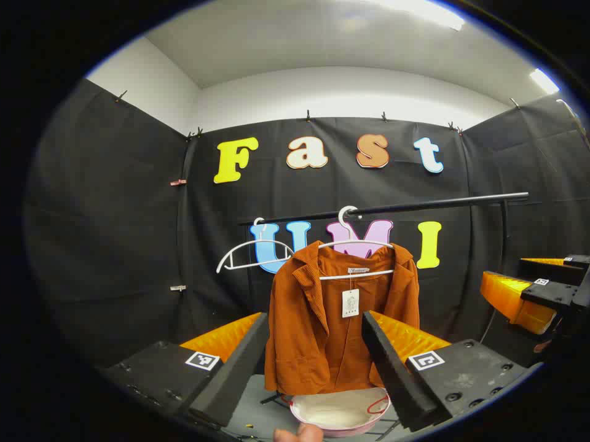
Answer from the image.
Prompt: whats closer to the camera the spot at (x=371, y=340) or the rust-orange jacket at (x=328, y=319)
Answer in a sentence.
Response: That would be the spot at (x=371, y=340).

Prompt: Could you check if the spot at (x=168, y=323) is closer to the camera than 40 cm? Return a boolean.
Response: False

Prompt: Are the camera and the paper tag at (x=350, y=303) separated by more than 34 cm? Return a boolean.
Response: True

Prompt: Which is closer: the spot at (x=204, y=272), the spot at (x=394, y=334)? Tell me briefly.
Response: Going with the spot at (x=394, y=334).

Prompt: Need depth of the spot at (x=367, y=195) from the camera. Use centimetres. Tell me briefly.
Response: About 101.8 cm.

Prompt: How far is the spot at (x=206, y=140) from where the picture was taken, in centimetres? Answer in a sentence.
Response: I'd estimate 119.8 cm.

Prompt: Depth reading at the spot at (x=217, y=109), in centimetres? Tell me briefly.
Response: 127.2 cm from the camera.

